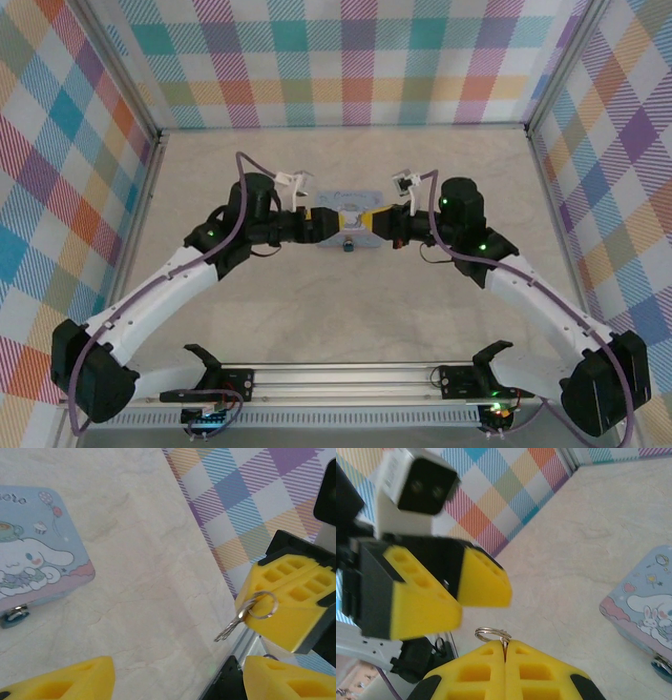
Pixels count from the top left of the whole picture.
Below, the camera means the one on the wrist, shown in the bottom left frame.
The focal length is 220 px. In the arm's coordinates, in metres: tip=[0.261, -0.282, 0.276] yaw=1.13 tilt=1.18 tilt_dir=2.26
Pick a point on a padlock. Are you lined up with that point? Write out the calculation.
Padlock: at (14, 616)
Where the gripper would land, going straight down: (13, 698)
Error right in the image ≈ -0.034 m
Error up in the image ≈ 0.077 m
Image right, in the arm's axes = (cos(yaw), sin(yaw)) = (cos(1.13), sin(1.13)) = (0.427, 0.904)
Image up, in the arm's axes = (-sin(yaw), cos(yaw)) = (-0.904, 0.427)
Move = error right × image right + error up × image up = -0.034 × (0.427, 0.904) + 0.077 × (-0.904, 0.427) = (-0.084, 0.002) m
New position = tip + move = (0.261, -0.282) + (-0.084, 0.002) = (0.177, -0.280) m
Distance to move = √((-0.084)² + 0.002²) = 0.084 m
Lined up (within 0.02 m)? 0.084 ≥ 0.02, so no
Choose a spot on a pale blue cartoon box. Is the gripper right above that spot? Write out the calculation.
Pale blue cartoon box: at (39, 544)
Where the gripper would land, going straight down: (13, 698)
Error right in the image ≈ -0.043 m (measured parallel to the ground, though from here the point appears right of the landing spot)
Error up in the image ≈ 0.149 m
Image right, in the arm's axes = (cos(yaw), sin(yaw)) = (cos(1.13), sin(1.13)) = (0.427, 0.904)
Image up, in the arm's axes = (-sin(yaw), cos(yaw)) = (-0.904, 0.427)
Move = error right × image right + error up × image up = -0.043 × (0.427, 0.904) + 0.149 × (-0.904, 0.427) = (-0.153, 0.025) m
New position = tip + move = (0.261, -0.282) + (-0.153, 0.025) = (0.108, -0.257) m
Distance to move = √((-0.153)² + 0.025²) = 0.155 m
Lined up (within 0.02 m)? 0.155 ≥ 0.02, so no
